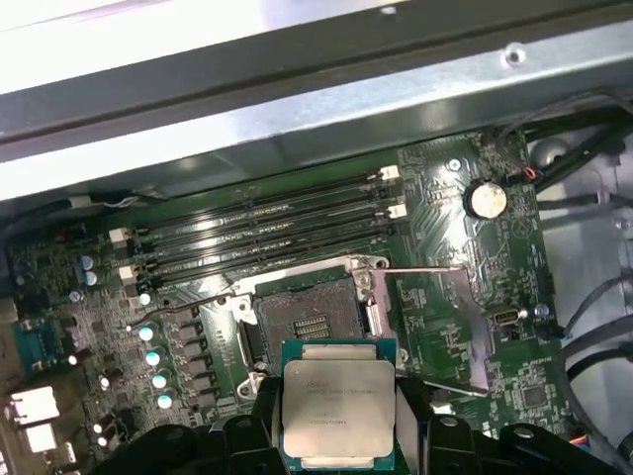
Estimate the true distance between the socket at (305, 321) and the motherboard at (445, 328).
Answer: 8.4 cm
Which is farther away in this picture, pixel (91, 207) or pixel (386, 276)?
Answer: pixel (386, 276)
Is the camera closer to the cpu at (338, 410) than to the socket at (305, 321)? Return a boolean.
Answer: true
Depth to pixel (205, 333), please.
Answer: 23.0 cm
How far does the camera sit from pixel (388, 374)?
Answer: 15.0 cm
